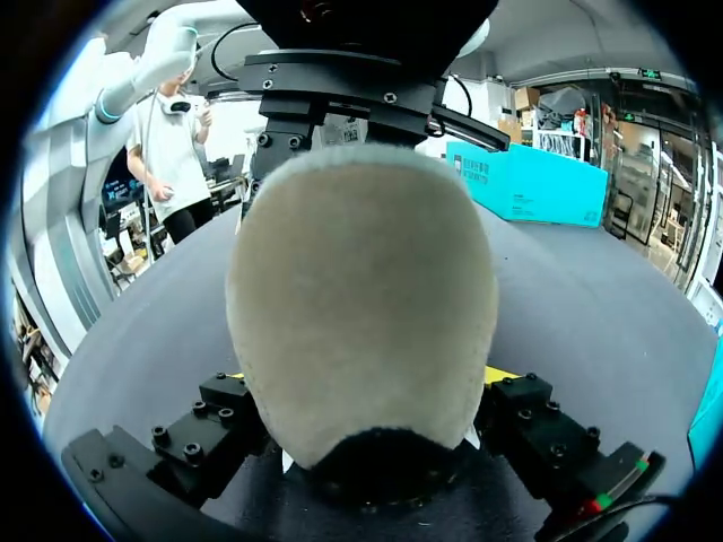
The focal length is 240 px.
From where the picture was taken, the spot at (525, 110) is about 298 centimetres away.
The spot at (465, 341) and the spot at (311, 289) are 4 centimetres apart.
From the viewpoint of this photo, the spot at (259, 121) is 140 centimetres away.
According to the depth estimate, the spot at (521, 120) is 323 centimetres from the camera.
